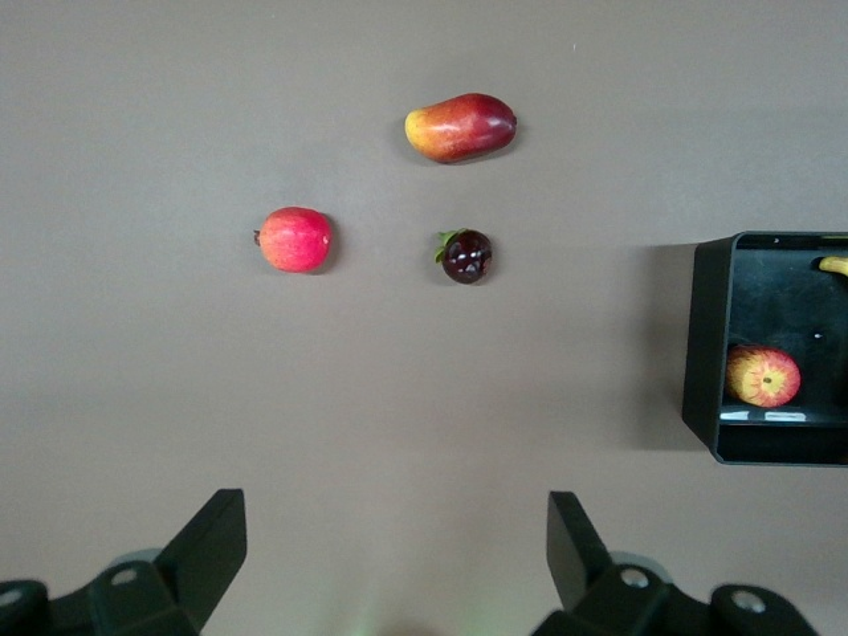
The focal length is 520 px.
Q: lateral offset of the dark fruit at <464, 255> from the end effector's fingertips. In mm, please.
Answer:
50 millimeters to the right
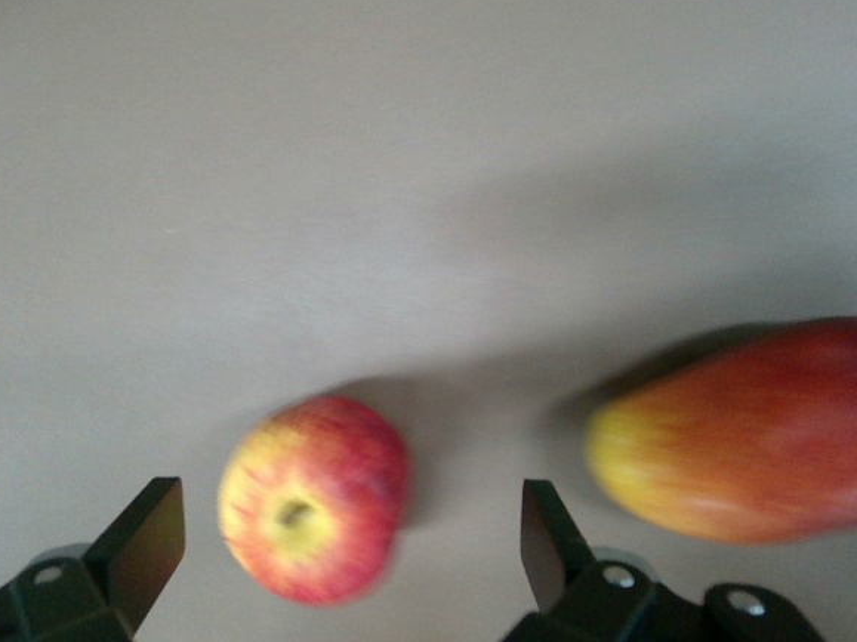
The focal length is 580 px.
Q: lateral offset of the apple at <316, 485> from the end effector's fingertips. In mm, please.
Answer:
15 millimeters to the left
